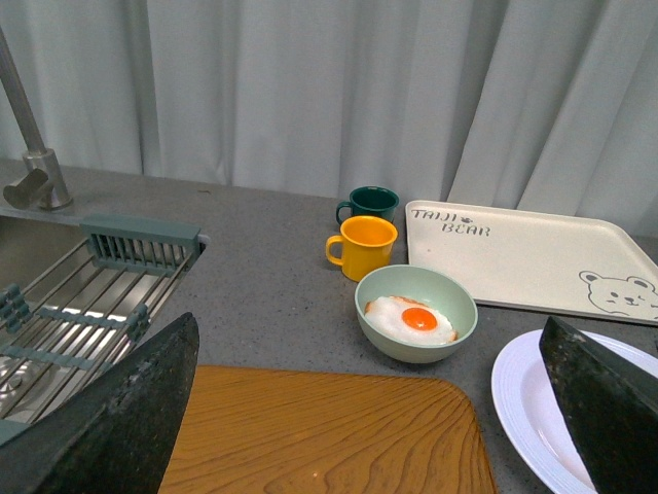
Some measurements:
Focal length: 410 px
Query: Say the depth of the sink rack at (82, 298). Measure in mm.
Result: 610 mm.
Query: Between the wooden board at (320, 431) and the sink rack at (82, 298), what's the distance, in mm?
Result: 447 mm.
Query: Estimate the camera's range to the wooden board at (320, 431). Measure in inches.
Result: 14.2 in.
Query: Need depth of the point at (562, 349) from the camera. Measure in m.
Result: 0.091 m.
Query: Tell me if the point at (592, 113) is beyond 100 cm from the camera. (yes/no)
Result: No.
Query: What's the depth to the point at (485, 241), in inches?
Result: 26.2 in.
